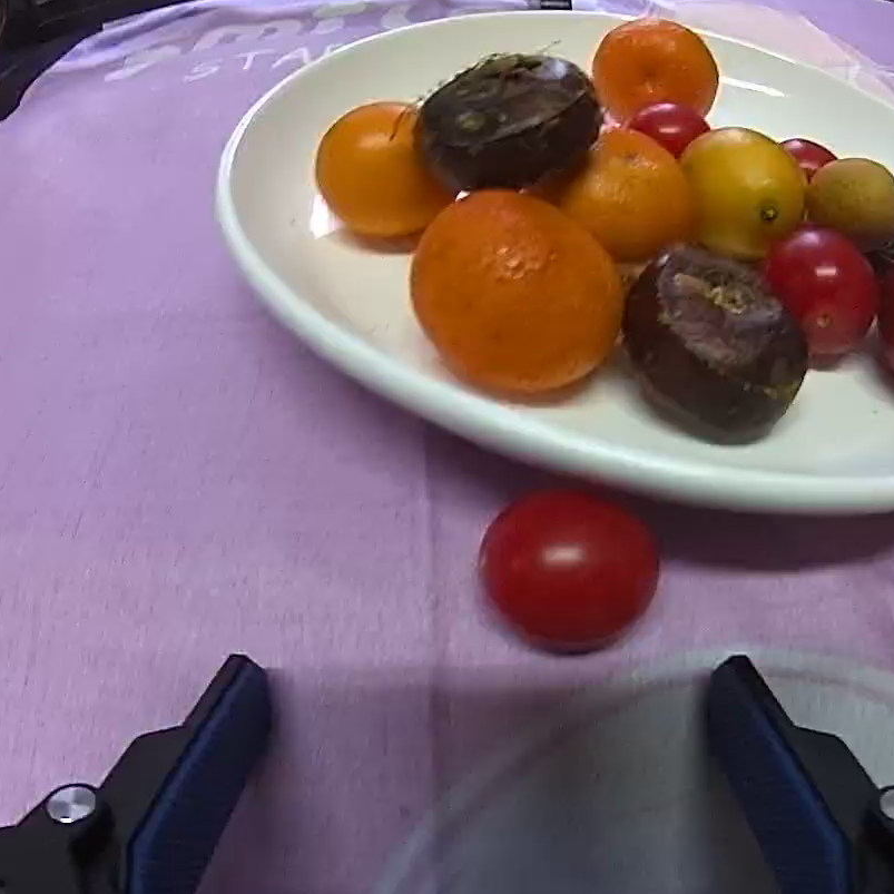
The straight-line distance between the mandarin at (511, 288) and the white oval ceramic plate at (852, 449) is 9 cm.
The true width of the mandarin at (511, 288) is 4 cm.
The photo places the mandarin at (511, 288) at a depth of 12 cm.
